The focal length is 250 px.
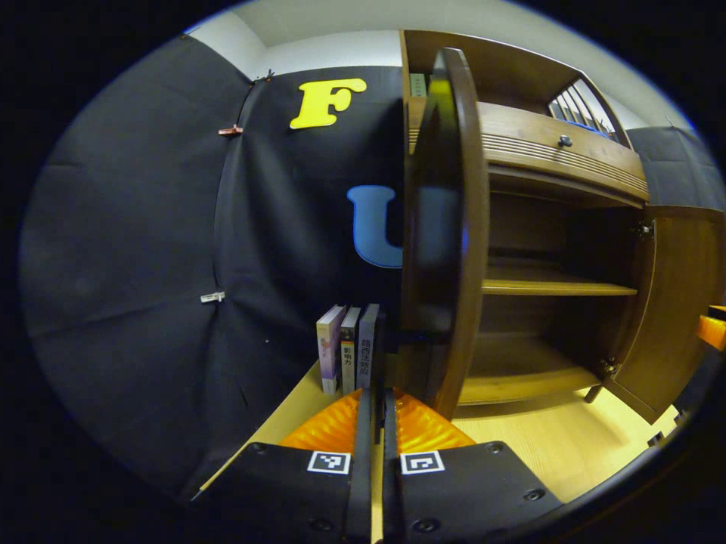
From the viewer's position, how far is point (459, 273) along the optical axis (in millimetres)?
85

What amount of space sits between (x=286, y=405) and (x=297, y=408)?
3.4cm

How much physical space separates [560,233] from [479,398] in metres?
0.647

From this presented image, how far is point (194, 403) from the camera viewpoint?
2.074 feet

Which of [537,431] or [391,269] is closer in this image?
[537,431]

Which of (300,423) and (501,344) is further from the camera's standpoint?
(501,344)

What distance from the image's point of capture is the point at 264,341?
929 mm

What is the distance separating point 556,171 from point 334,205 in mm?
680

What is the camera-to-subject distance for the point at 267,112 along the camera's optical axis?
0.741m

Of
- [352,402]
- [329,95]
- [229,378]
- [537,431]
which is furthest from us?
[229,378]

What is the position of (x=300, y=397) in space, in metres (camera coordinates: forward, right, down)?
(0.571, -0.178, 0.393)

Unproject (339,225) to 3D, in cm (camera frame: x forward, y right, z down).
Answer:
(82.0, -8.1, -18.2)

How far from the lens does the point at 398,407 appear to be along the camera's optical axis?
0.096 metres

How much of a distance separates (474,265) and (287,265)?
2.783ft

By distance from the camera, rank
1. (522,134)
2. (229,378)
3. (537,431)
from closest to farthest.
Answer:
1. (522,134)
2. (537,431)
3. (229,378)

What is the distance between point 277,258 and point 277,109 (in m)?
0.711

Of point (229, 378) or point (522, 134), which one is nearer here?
point (522, 134)

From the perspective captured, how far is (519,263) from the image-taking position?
0.656 meters

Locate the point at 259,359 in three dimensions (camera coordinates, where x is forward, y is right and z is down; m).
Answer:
(0.948, -0.471, 0.438)

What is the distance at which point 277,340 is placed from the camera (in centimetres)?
93.0

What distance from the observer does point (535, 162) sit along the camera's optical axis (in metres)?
0.295

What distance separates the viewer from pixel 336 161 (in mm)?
776
